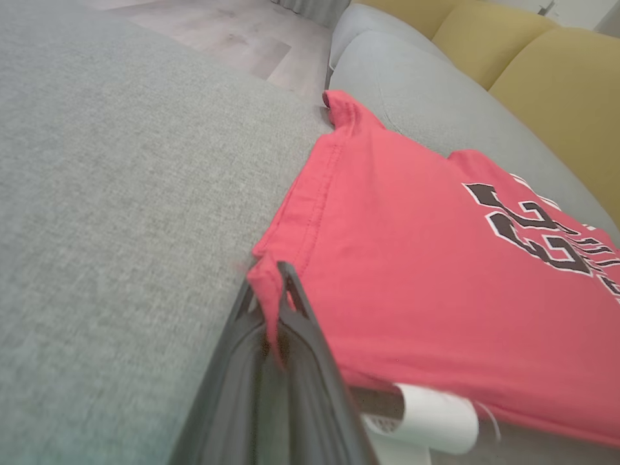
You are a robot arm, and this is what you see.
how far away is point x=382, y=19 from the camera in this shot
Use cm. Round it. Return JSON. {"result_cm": 167}
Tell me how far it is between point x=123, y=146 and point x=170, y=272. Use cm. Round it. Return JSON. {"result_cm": 7}
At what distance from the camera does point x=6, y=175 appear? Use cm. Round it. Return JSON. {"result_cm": 10}
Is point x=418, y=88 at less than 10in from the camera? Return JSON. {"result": false}
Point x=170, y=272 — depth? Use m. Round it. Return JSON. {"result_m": 0.10}
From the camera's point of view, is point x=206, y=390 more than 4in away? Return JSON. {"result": false}
